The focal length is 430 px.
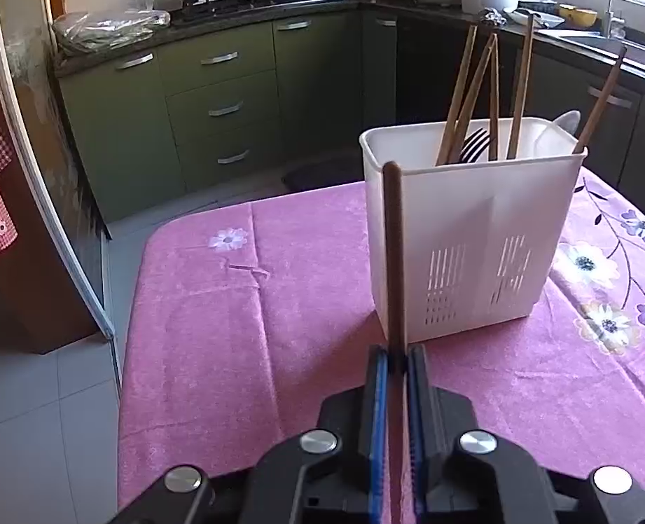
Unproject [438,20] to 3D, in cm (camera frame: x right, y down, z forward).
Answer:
(35.9, -80.5, 123.4)

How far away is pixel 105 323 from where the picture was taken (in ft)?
4.292

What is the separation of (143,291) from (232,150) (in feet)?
4.937

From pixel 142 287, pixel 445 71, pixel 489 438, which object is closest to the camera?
pixel 489 438

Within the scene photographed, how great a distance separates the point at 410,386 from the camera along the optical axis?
103 mm

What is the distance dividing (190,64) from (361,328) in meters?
1.522

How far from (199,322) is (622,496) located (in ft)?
1.189

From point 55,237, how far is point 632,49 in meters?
1.826

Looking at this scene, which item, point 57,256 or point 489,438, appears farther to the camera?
point 57,256

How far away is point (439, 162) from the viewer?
28.2cm

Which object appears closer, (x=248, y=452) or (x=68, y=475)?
(x=248, y=452)

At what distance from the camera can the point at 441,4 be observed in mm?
1362

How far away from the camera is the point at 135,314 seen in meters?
0.391

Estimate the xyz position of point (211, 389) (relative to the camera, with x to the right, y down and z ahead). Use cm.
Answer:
(-8.9, 9.9, 32.0)

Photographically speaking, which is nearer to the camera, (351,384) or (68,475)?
(351,384)

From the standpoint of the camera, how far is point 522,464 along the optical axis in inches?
2.69

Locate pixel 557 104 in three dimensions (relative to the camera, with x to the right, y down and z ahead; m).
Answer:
(0.600, -0.415, 0.947)

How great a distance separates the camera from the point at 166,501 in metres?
0.066

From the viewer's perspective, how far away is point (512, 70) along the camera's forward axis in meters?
1.047

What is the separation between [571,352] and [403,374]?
25.6 cm

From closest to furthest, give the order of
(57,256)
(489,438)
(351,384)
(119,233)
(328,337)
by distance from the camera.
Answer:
(489,438) → (351,384) → (328,337) → (57,256) → (119,233)

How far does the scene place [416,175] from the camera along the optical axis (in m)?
0.229

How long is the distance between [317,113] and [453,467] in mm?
1939
